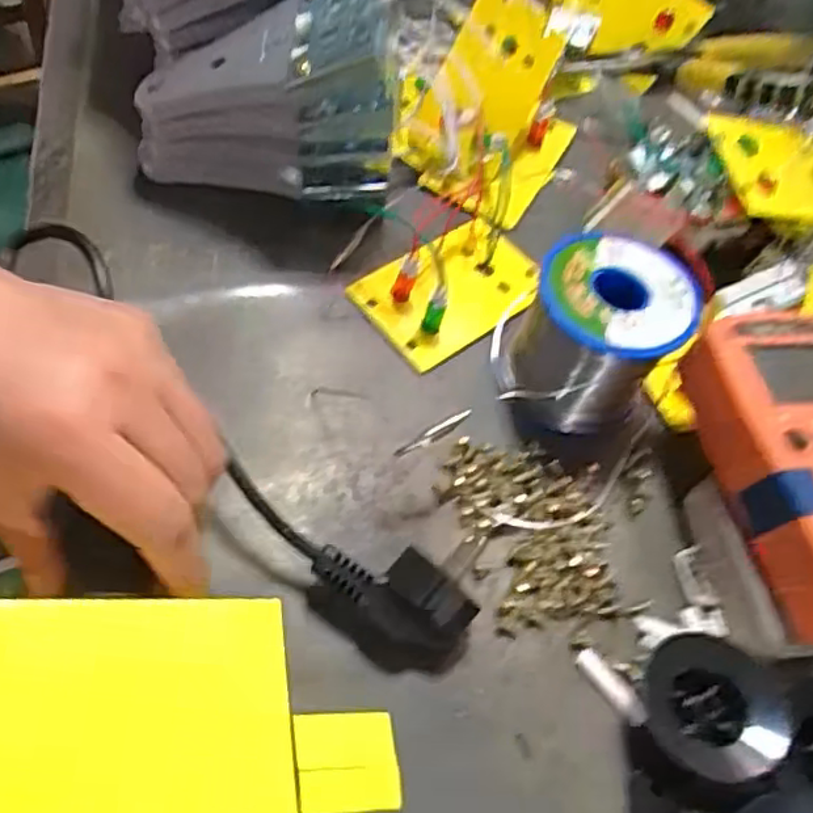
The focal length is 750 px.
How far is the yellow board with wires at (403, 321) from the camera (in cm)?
37.4
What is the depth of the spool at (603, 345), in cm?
33.4
